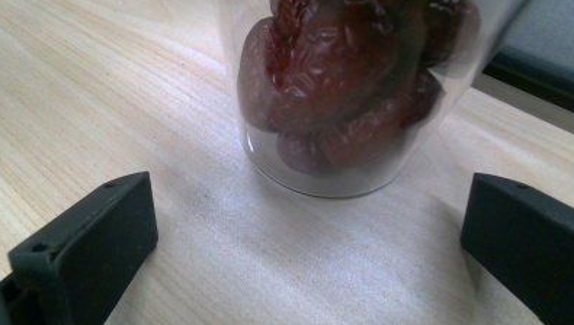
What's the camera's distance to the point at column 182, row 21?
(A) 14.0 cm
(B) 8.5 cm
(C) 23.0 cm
A
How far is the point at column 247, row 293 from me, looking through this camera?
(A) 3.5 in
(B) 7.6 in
A
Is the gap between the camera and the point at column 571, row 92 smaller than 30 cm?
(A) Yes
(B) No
A
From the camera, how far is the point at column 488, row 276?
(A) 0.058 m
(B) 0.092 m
B
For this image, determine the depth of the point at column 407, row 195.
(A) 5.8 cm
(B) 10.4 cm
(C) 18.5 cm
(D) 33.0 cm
B
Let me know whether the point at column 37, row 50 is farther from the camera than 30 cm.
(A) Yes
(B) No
B
